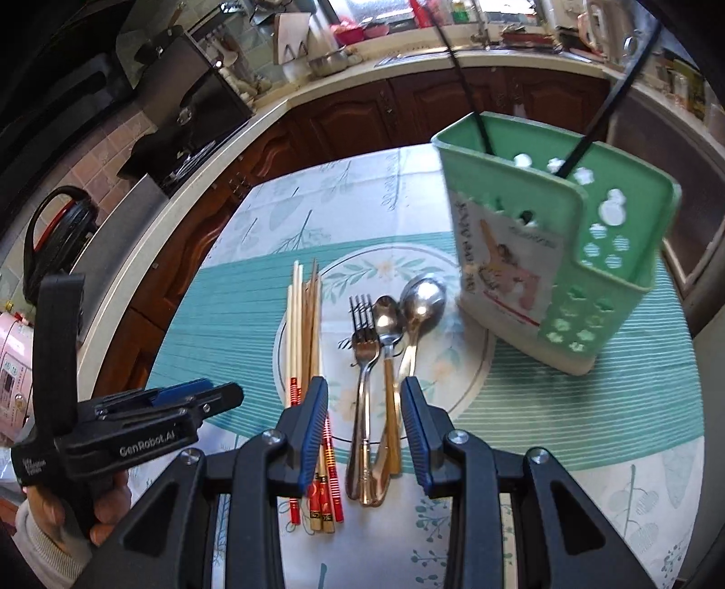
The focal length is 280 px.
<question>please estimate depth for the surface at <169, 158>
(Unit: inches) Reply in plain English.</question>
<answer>Depth: 22.5 inches.</answer>
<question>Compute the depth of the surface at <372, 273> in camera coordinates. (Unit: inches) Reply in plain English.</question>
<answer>Roughly 10.9 inches.</answer>
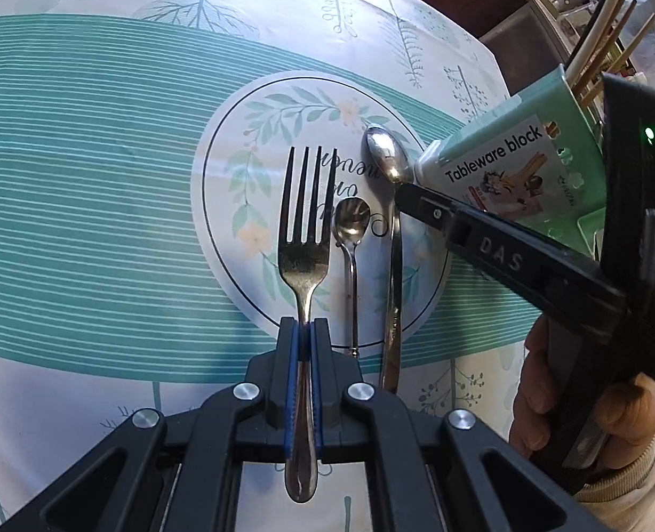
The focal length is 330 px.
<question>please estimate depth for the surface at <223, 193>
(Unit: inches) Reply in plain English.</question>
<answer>Depth: 6.8 inches.</answer>
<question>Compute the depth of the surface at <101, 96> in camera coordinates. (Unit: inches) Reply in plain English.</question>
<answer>Roughly 5.5 inches.</answer>
